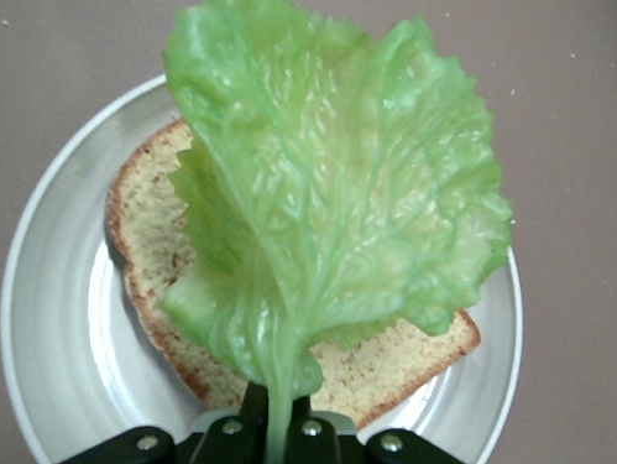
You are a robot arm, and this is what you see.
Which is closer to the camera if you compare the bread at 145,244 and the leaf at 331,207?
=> It's the leaf.
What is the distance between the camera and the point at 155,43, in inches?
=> The camera is 8.6 in from the point at 155,43.
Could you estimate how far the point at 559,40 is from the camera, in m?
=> 0.289 m, roughly.
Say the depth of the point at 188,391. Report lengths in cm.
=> It's about 18.0 cm away.
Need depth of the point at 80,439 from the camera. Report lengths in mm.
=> Looks like 158 mm.
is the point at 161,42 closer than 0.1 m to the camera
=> No
